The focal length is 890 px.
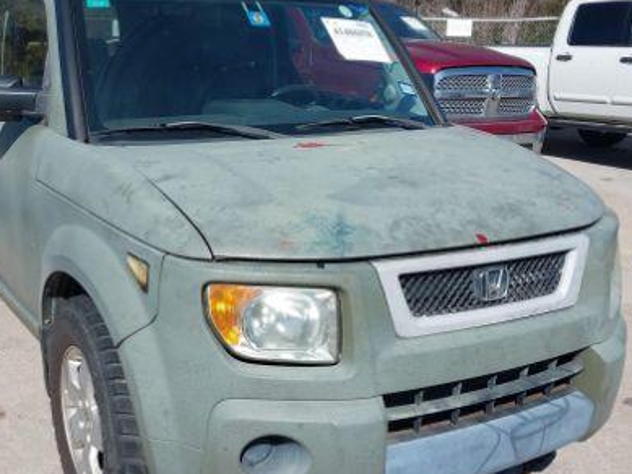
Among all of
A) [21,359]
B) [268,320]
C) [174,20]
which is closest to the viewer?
[268,320]

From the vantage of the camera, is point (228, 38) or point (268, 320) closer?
point (268, 320)

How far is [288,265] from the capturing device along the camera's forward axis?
2630mm

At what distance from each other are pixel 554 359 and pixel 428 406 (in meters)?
0.58

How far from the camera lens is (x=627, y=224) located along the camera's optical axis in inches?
332

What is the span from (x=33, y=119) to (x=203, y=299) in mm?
1489

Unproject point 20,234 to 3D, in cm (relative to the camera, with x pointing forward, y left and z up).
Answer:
(376, 128, 1)

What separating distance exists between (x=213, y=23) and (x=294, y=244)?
1.64 m

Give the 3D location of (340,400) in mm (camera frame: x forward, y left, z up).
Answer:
(2633, -69, -478)

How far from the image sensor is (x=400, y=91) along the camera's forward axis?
4.27 meters

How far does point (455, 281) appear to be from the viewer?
2.85m

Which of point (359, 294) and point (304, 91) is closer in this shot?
point (359, 294)

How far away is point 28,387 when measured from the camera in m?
4.39

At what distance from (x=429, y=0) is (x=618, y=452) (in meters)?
19.2

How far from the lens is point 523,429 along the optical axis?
2994mm

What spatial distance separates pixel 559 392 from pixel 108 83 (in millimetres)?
2060

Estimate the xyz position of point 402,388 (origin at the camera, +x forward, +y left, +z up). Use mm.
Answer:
(2712, -256, -455)

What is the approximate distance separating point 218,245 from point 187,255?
0.10 m

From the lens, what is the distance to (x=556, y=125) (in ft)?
40.3

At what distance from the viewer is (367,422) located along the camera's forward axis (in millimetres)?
2630

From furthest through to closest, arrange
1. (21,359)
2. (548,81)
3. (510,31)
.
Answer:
(510,31) > (548,81) > (21,359)

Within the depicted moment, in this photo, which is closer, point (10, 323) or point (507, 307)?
point (507, 307)

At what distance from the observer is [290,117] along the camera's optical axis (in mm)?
3819
